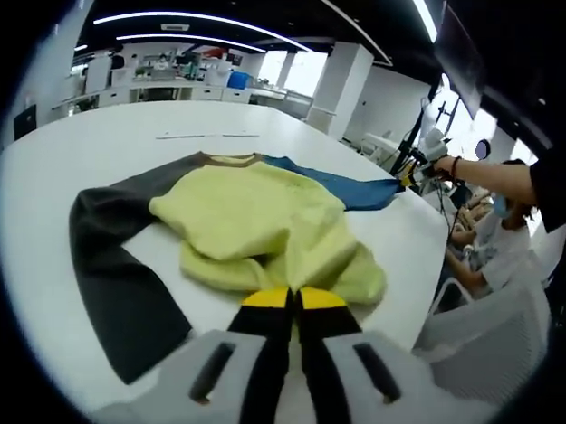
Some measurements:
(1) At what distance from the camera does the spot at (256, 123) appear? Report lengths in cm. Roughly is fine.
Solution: 66 centimetres
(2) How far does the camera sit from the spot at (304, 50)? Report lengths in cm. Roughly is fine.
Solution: 457 centimetres
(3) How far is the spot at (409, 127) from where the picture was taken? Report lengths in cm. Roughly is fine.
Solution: 362 centimetres
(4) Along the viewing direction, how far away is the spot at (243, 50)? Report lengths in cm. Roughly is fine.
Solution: 538 centimetres
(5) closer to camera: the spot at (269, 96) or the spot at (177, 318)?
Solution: The spot at (177, 318)
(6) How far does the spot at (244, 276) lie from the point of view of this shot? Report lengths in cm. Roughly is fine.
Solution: 15 centimetres
